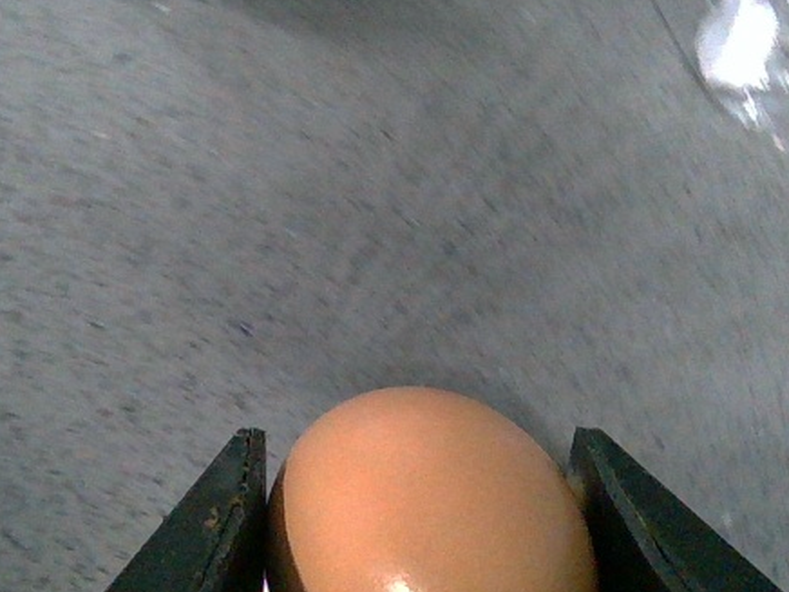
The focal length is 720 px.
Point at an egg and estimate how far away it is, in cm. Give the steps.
Position in the image: (435, 545)
Opposite edges: (268, 553), (592, 553)
Size in the image = 592 - 268 = 324 px
Actual size ≈ 3.8 cm
Distance from the camera = focal length · actual size / size in the image = 720 · 3.8 / 324 = 8.4 cm
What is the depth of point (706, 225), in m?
0.287
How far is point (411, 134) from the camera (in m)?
0.281
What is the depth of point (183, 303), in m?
0.252
